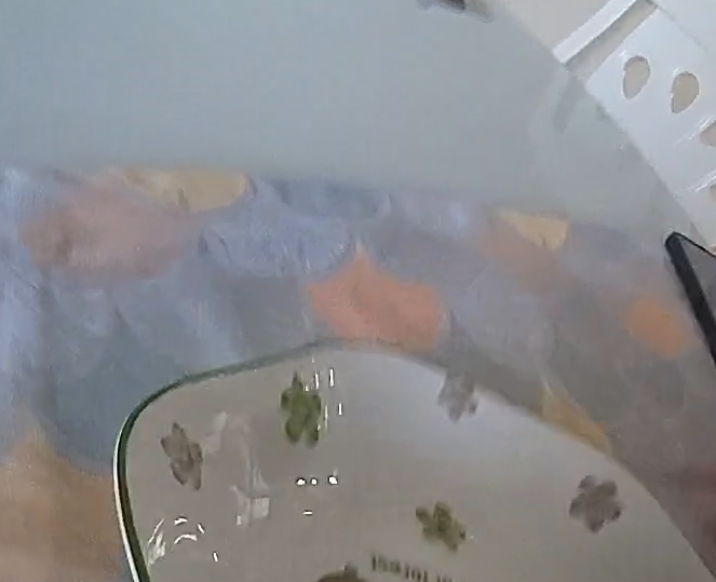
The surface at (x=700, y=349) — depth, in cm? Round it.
36 centimetres

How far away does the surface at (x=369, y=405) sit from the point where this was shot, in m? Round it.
0.18 metres

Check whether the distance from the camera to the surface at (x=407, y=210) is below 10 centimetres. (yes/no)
no

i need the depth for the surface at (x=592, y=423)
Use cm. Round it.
26 centimetres

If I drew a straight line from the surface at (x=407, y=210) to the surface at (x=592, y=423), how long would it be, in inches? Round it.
5 inches

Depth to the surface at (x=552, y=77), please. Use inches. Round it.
22 inches

